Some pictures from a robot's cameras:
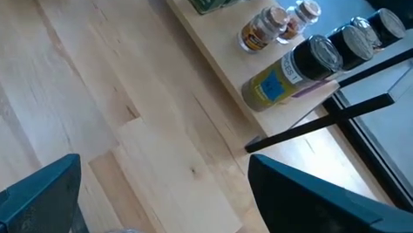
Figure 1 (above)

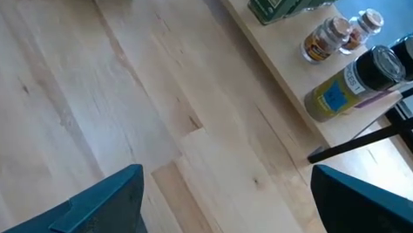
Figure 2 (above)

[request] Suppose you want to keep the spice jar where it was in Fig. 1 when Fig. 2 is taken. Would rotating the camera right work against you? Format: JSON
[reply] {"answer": "no"}
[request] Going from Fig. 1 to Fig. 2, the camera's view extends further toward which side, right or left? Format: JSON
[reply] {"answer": "left"}
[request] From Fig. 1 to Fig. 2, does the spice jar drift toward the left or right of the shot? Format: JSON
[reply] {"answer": "right"}
